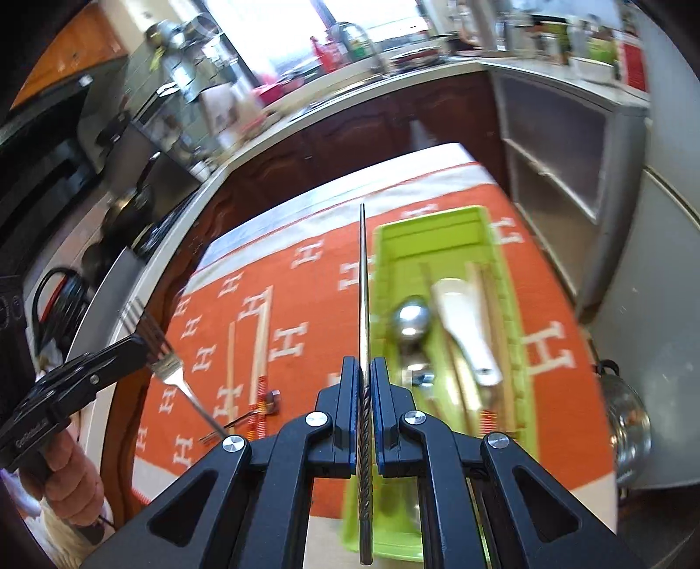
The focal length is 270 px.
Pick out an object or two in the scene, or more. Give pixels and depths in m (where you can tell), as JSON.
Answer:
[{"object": "metal spoon", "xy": [411, 319], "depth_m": 0.249}, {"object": "white spoon", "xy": [463, 324], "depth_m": 0.220}, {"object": "steel pot", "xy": [630, 420]}, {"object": "green tray", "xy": [516, 315]}, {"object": "thin metal chopstick", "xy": [364, 285]}, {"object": "fork", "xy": [163, 355], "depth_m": 0.119}]

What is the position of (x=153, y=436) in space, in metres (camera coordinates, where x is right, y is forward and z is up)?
(-0.364, 0.313, -0.240)

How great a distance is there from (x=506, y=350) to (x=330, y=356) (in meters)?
0.174

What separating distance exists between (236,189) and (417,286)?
1002 mm

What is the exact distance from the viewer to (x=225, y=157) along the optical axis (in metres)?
1.022

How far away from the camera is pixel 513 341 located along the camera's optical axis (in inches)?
7.07

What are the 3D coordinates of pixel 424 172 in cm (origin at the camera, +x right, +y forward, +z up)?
(11.0, 42.6, 22.1)

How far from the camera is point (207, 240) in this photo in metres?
0.766

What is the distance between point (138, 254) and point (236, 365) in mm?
622

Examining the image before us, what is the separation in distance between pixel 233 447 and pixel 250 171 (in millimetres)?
1136

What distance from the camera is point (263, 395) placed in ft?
0.915

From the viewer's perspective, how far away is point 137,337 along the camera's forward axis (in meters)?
0.108

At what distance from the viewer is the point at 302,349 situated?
29.7 cm

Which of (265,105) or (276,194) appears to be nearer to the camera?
(276,194)

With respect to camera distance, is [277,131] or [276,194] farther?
[276,194]

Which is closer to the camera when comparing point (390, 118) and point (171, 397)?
point (171, 397)

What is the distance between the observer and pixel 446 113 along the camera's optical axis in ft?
2.660

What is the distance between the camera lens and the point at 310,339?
0.302m
